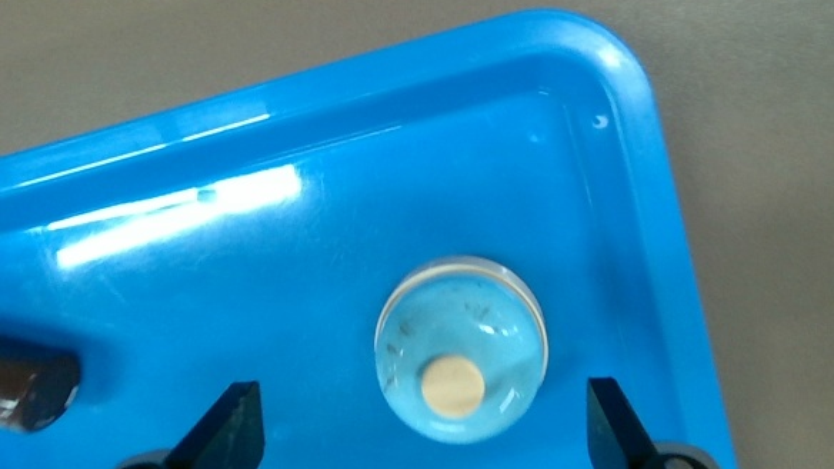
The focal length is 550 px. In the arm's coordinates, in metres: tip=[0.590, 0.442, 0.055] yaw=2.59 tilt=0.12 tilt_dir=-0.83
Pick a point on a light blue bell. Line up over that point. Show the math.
Light blue bell: pixel (459, 349)
Spot straight below the gripper: (430, 372)
Error right in the image ≈ 0.008 m
Error up in the image ≈ 0.006 m
Image right, in the arm's axes = (cos(yaw), sin(yaw)) = (cos(2.59), sin(2.59)) = (-0.852, 0.524)
Image up, in the arm's axes = (-sin(yaw), cos(yaw)) = (-0.524, -0.852)
Move = error right · image right + error up · image up = 0.008 · (-0.852, 0.524) + 0.006 · (-0.524, -0.852) = (-0.010, -0.001) m
Goal = tip + move = (0.590, 0.442) + (-0.010, -0.001) = (0.580, 0.441) m
Length of the move = √((-0.010)² + (-0.001)²) = 0.010 m
Lined up before moving (within 0.02 m)? 0.010 < 0.02, so yes
